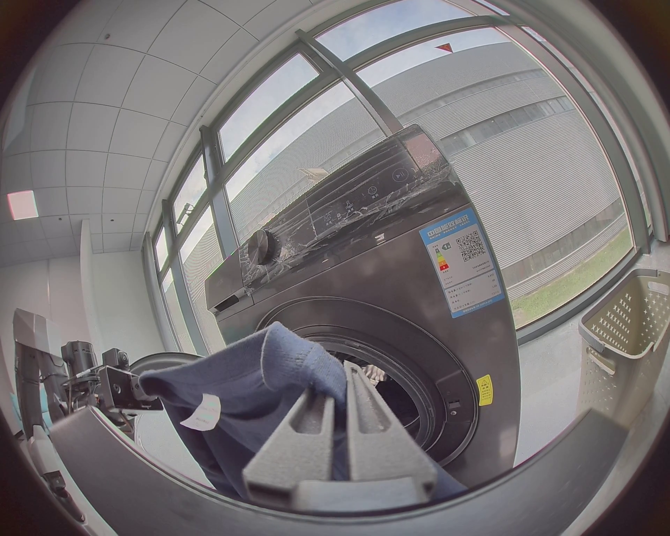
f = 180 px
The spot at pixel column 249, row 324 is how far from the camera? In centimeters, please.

approximately 34.8 cm

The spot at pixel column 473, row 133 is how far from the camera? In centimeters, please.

approximately 64.0 cm

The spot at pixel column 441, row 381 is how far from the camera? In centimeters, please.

approximately 20.0 cm

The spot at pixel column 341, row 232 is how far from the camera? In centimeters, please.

approximately 22.4 cm

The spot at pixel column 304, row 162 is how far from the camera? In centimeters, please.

approximately 111.7 cm

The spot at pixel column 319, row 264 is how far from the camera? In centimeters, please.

approximately 24.9 cm

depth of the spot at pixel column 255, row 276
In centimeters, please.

approximately 30.4 cm

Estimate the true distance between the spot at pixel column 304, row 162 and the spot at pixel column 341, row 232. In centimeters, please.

approximately 113.6 cm

